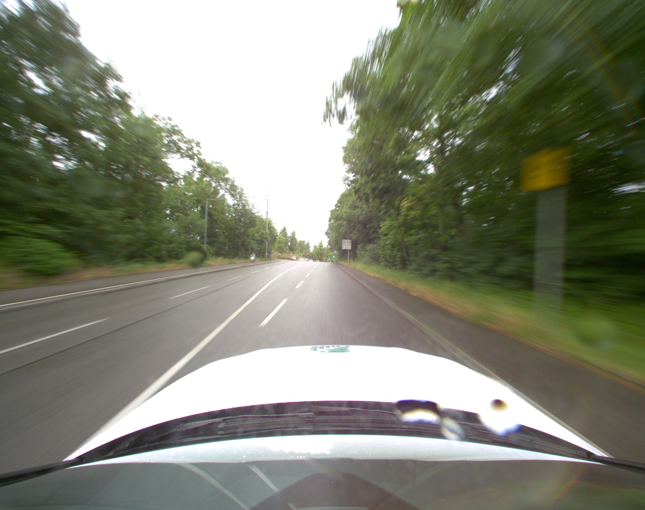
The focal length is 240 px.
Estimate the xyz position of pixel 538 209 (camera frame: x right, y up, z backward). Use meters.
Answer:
(4.93, 1.02, -5.62)

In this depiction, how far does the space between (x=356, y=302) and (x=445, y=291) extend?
8.64ft

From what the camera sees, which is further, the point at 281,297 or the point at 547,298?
the point at 281,297

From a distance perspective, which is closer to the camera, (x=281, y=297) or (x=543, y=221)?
(x=543, y=221)

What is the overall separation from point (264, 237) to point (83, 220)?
44.2 metres

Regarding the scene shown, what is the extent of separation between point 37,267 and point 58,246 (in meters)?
1.26

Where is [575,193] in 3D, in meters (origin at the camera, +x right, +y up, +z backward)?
(6.56, 1.55, -6.37)

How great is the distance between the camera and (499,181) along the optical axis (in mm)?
6807

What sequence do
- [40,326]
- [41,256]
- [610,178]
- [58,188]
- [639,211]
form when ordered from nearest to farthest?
1. [639,211]
2. [40,326]
3. [610,178]
4. [41,256]
5. [58,188]

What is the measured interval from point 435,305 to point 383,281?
6.16 meters

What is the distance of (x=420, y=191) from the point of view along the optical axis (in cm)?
795

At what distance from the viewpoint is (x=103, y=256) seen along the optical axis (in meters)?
16.1

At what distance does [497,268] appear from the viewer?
6.81 meters

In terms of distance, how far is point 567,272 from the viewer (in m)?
5.15

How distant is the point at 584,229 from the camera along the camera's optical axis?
489 cm

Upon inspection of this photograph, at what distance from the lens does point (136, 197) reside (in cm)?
1778

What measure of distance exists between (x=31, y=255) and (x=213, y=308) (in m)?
10.3

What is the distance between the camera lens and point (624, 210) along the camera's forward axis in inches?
167

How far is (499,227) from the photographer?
706 centimetres

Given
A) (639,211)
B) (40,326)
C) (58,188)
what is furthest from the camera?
(58,188)

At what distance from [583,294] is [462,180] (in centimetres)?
342

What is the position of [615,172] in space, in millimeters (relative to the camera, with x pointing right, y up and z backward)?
(6607, 1822, -5535)
